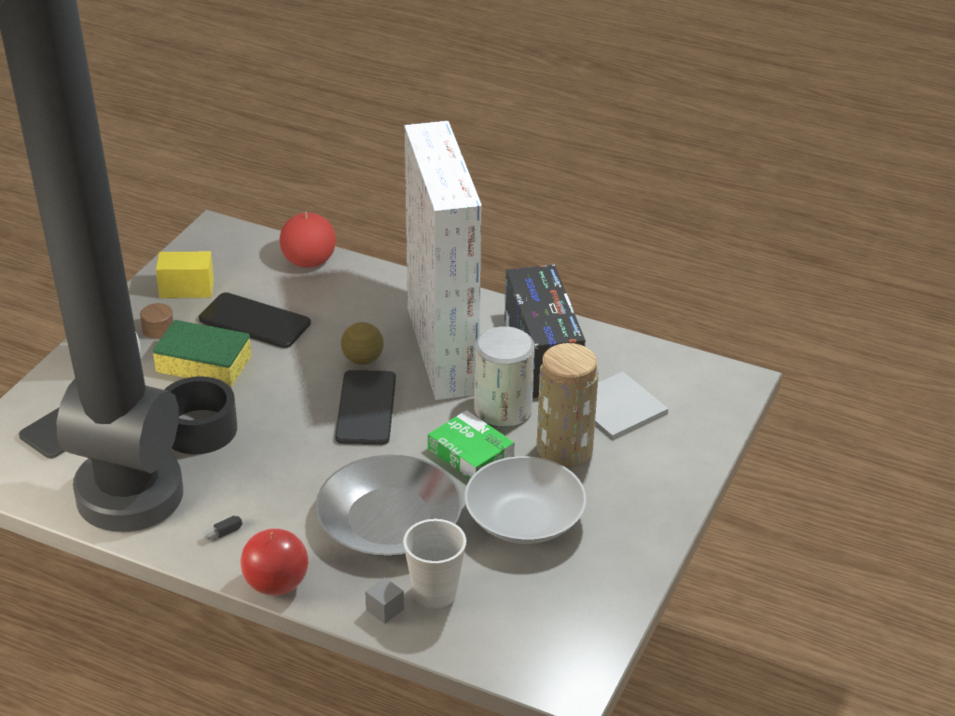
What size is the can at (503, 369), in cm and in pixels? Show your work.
Physical size ≈ 12.6 cm
Endpoints: (503, 426), (504, 326)
Size in pixels = √((504 - 503)² + (426 - 326)²) = 100 px
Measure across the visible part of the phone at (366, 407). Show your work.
Physical size ≈ 6.7 cm
Endpoints: (340, 404), (392, 410)
Size in pixels = √((392 - 340)² + (410 - 404)²) = 52 px
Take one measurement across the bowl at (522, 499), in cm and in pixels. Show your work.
Physical size ≈ 14.3 cm
Endpoints: (464, 499), (586, 499)
Size in pixels = 586 - 464 = 122 px
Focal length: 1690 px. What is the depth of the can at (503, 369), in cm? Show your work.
Distance from the camera = focal length × physical size / size in pixels = 1690 × 12.6 / 100 = 212.9 cm
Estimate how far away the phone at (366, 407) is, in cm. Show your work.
Distance from the camera = focal length × physical size / size in pixels = 1690 × 6.7 / 52 = 217.8 cm
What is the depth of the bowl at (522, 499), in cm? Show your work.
Distance from the camera = focal length × physical size / size in pixels = 1690 × 14.3 / 122 = 198.1 cm
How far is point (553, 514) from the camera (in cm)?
200.8
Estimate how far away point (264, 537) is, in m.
1.88
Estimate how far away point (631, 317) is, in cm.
334.0
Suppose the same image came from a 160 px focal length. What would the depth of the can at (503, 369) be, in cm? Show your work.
Distance from the camera = focal length × physical size / size in pixels = 160 × 12.6 / 100 = 20.2 cm
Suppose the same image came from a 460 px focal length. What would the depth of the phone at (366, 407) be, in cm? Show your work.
Distance from the camera = focal length × physical size / size in pixels = 460 × 6.7 / 52 = 59.3 cm
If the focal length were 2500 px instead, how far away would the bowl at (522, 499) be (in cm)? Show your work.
Distance from the camera = focal length × physical size / size in pixels = 2500 × 14.3 / 122 = 293.0 cm
